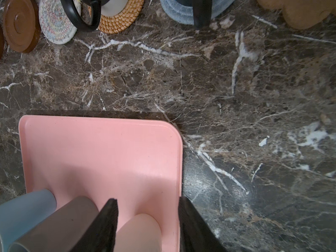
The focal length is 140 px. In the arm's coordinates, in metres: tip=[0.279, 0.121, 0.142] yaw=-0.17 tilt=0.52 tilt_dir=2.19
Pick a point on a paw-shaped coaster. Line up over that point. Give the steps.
Paw-shaped coaster: pixel (300, 15)
Spot straight below the gripper: (178, 153)
Error right in the picture ≈ 0.124 m
Error up in the picture ≈ 0.153 m
Picture right, in the arm's axes = (cos(yaw), sin(yaw)) = (cos(-0.17), sin(-0.17)) = (0.986, -0.169)
Picture up, in the arm's axes = (-sin(yaw), cos(yaw)) = (0.169, 0.986)
Move = error right · picture right + error up · picture up = 0.124 · (0.986, -0.169) + 0.153 · (0.169, 0.986) = (0.148, 0.130) m
Target = tip + move = (0.279, 0.121) + (0.148, 0.130) = (0.427, 0.251) m
Length of the move = √(0.148² + 0.130²) = 0.197 m
Lined up to begin with (within 0.02 m)? 0.197 ≥ 0.02, so no
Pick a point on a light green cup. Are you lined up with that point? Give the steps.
Light green cup: pixel (12, 217)
Spot straight below the gripper: (178, 153)
Error right in the picture ≈ -0.281 m
Error up in the picture ≈ -0.123 m
Picture right, in the arm's axes = (cos(yaw), sin(yaw)) = (cos(-0.17), sin(-0.17)) = (0.986, -0.169)
Picture up, in the arm's axes = (-sin(yaw), cos(yaw)) = (0.169, 0.986)
Move = error right · picture right + error up · picture up = -0.281 · (0.986, -0.169) + (-0.123) · (0.169, 0.986) = (-0.298, -0.074) m
Target = tip + move = (0.279, 0.121) + (-0.298, -0.074) = (-0.019, 0.047) m
Length of the move = √((-0.298)² + (-0.074)²) = 0.307 m
Lined up (within 0.02 m)? 0.307 ≥ 0.02, so no
